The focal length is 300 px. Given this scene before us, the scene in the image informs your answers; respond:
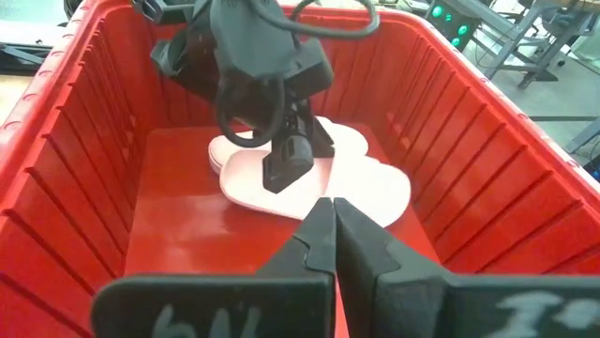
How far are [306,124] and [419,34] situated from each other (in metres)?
0.258

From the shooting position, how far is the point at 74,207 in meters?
0.242

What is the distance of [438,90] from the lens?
0.420 metres

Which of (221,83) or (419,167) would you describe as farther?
(419,167)

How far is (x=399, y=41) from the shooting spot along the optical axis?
481 mm

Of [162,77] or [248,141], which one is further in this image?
[162,77]

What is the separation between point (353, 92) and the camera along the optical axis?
0.547 meters

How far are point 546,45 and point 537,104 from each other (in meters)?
0.700

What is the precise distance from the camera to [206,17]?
23.2 centimetres

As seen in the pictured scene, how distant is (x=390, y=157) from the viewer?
0.531 m

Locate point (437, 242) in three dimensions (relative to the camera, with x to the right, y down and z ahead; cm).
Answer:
(18.7, 10.1, 42.0)

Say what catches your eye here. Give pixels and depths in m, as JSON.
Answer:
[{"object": "pink slides", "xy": [366, 188], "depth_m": 0.423}]

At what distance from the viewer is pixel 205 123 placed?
51.2cm

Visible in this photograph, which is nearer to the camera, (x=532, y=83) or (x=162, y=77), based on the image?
(x=162, y=77)

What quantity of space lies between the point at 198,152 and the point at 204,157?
0.014 m

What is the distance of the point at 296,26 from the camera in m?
0.230

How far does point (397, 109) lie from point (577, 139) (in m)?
2.969

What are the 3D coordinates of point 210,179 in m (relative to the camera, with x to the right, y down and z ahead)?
(-0.133, 0.015, 0.445)
